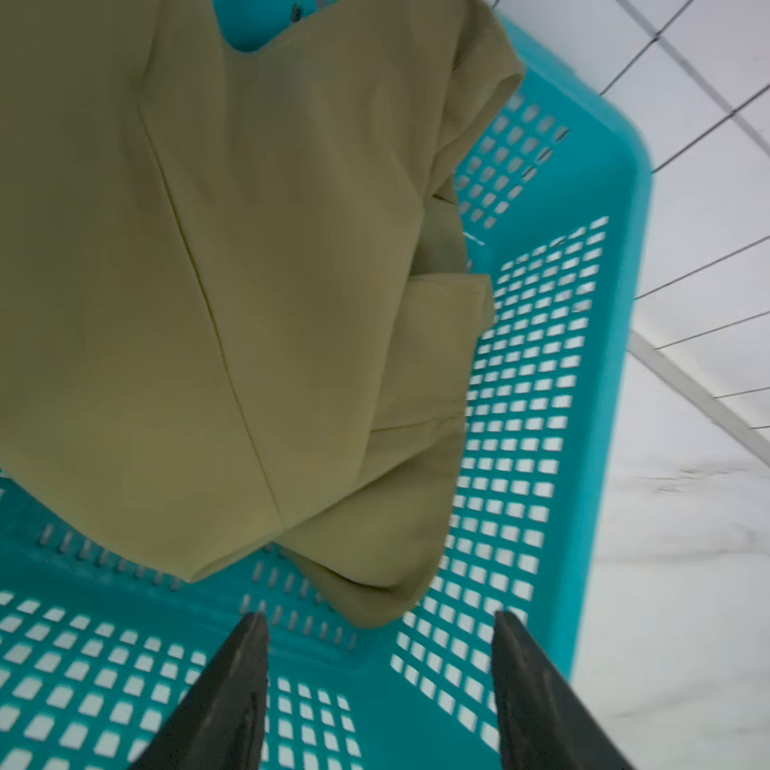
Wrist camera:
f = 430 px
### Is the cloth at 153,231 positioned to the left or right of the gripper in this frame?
left

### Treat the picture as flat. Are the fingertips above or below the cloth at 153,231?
below

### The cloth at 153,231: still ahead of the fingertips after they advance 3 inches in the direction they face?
yes

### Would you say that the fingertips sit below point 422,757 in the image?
no

